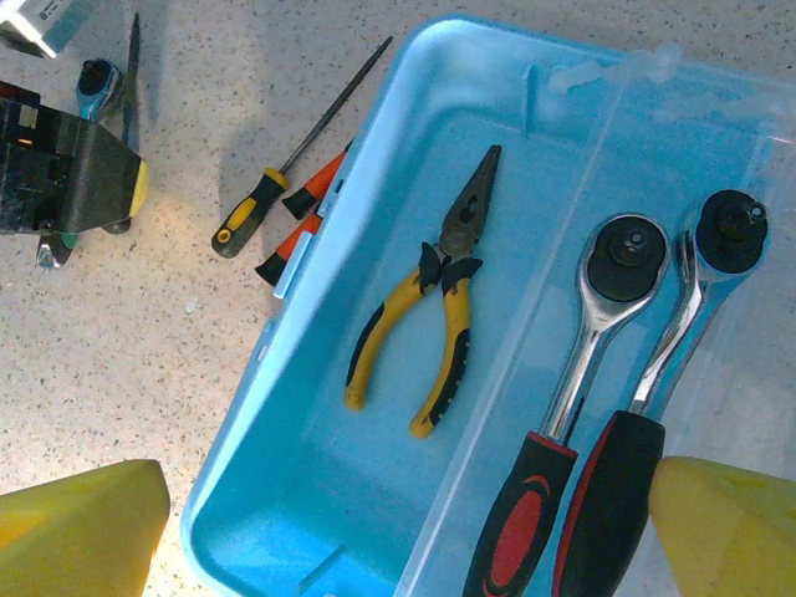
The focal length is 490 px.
Which one is the hand closer to, the yellow-and-black screwdriver at [246, 217] or the pliers at [445, 261]?
Nearer: the pliers
